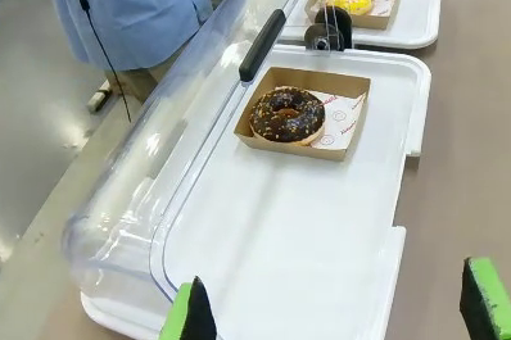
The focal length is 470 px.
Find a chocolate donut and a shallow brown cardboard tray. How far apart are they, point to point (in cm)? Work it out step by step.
Chocolate donut: pixel (289, 116), depth ≈ 56.3 cm
Shallow brown cardboard tray: pixel (347, 86), depth ≈ 60.5 cm
Difference in the image plane ≈ 8.6 cm
Depth difference = 60.5 - 56.3 = 4.2 cm
Total distance = sqrt(difference in the image plane^2 + depth difference^2) = sqrt(8.6^2 + 4.2^2) = 9.6 cm
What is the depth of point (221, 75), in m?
0.382
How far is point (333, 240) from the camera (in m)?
0.470
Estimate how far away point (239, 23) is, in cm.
44.7
